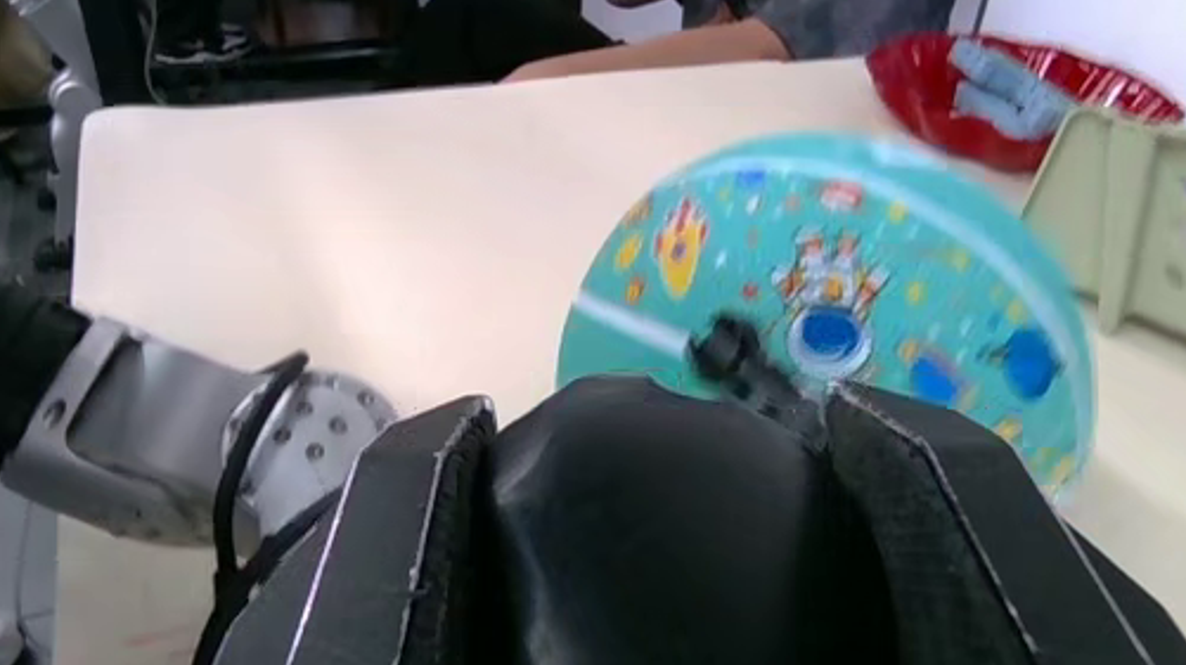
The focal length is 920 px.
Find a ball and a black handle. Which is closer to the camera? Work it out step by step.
Ball: pixel (853, 280), depth ~ 24.7 cm
Black handle: pixel (678, 607), depth ~ 7.2 cm
Depths: 7.2 < 24.7
Closer to the camera: black handle
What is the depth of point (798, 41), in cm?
102.1
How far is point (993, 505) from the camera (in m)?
0.067
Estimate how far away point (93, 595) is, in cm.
31.6
